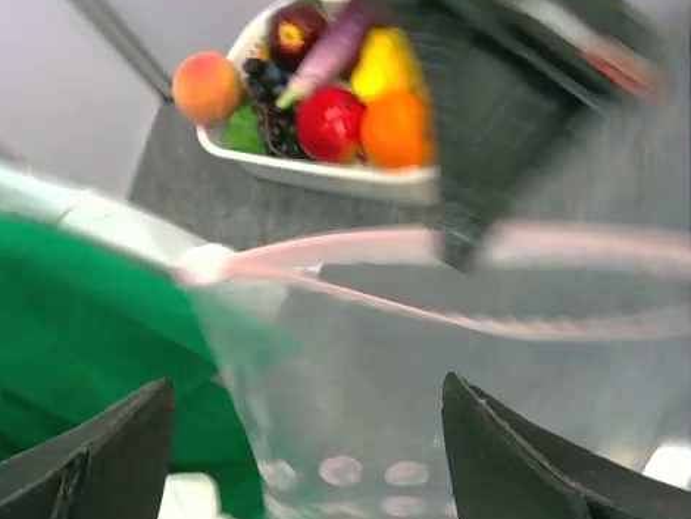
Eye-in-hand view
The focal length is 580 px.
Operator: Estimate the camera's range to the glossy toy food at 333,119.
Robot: 55.9 cm
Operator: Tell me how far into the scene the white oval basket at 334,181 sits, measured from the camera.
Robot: 62.3 cm
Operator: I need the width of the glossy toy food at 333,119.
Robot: 6.5 cm
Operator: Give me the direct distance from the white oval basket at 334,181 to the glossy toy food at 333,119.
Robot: 7.8 cm
